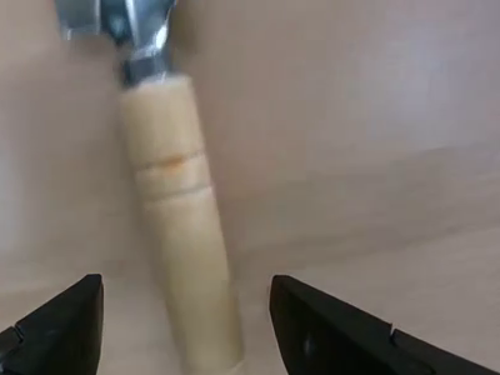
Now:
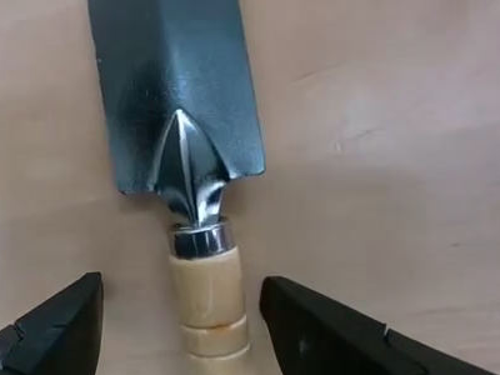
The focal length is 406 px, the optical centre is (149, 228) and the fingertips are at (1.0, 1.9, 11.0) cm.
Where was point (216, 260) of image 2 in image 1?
[159, 89]
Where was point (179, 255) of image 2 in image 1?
[124, 90]
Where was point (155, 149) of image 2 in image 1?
out of view
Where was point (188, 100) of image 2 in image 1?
out of view
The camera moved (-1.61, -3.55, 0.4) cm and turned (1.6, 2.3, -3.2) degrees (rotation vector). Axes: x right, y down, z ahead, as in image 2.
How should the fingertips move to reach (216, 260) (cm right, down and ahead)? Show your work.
Match in image 1: (159, 89)
Lens distortion: small
Without the rotation = (159, 89) rotated by (-1.6, -2.3, 3.2) degrees = (150, 102)
Disparity in y = 102 - 260 = -158 px
Pixels from centre = 102 - 228 = -126 px
Depth = (focal length × move down - pixels from centre × move ahead) / disparity = (406 × (-3.55) - (-126) × 0.4) / (-158) = (-1441.3 - (-50.4)) / (-158) = -1390.9 / (-158) = 8.8 cm
Right of the camera = (x - centre x) × depth / focal length = (216 - 149) × 8.8 / 406 = 1.5 cm
Down from the camera = (y - centre y) × depth / focal length = (260 - 228) × 8.8 / 406 = 0.7 cm
From the fingertips = (right, down, depth) - fingertips = (1.5, 0.7, 8.8) - (1.0, 1.9, 11.0) = (0.5, -1.2, -2.2) cm
If I closed now, would that point be between the fingertips? no
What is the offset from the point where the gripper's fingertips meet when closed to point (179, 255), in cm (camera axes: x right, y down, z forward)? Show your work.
Match in image 1: (124, 90)
Lens distortion: small
Without the rotation = (124, 90) rotated by (-1.6, -2.3, 3.2) degrees = (115, 101)
Disparity in y = 101 - 255 = -154 px
Pixels from centre = 101 - 228 = -127 px
Depth = (focal length × move down - pixels from centre × move ahead) / disparity = (406 × (-3.55) - (-127) × 0.4) / (-154) = (-1441.3 - (-50.8)) / (-154) = -1390.5 / (-154) = 9.0 cm
Right of the camera = (x - centre x) × depth / focal length = (179 - 149) × 9.0 / 406 = 0.7 cm
Down from the camera = (y - centre y) × depth / focal length = (255 - 228) × 9.0 / 406 = 0.6 cm
From the fingertips = (right, down, depth) - fingertips = (0.7, 0.6, 9.0) - (1.0, 1.9, 11.0) = (-0.3, -1.3, -2.0) cm
If I closed now, would that point be between the fingertips? no
